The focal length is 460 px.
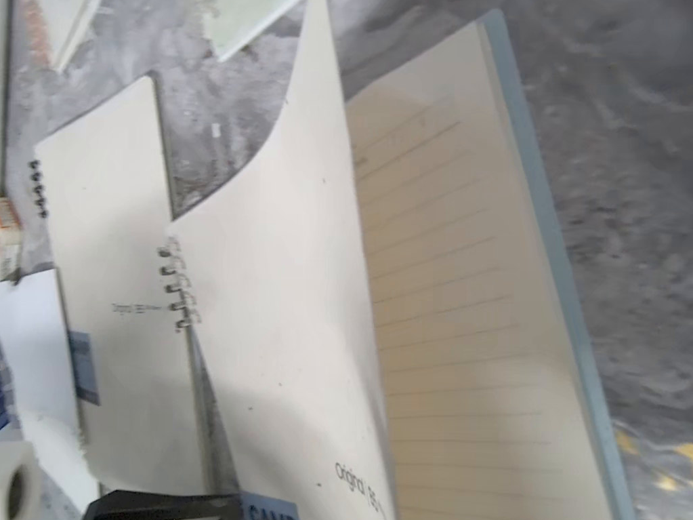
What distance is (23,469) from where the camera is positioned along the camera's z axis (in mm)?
178

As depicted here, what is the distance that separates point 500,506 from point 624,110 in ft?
0.379

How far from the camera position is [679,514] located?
4.75 inches

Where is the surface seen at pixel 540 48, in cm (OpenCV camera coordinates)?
(5.1, -5.2, 13.4)

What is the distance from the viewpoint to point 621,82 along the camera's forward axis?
12.3 centimetres

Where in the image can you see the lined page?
[469, 333]

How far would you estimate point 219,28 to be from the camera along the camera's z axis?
0.215 meters

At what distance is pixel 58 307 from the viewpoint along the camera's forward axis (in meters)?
0.394

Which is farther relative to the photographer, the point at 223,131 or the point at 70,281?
the point at 70,281

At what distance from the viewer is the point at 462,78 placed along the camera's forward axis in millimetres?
148

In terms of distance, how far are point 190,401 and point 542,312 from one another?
20.9 cm

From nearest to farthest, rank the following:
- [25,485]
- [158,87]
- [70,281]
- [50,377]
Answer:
[25,485] → [158,87] → [70,281] → [50,377]

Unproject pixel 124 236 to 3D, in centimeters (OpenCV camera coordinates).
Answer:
(-15.0, -1.4, 29.5)

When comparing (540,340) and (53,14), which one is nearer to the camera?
(540,340)

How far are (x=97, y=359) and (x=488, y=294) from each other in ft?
1.080

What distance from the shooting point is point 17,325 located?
488mm

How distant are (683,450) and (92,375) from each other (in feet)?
1.276

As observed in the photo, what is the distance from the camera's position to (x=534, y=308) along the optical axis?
139 mm
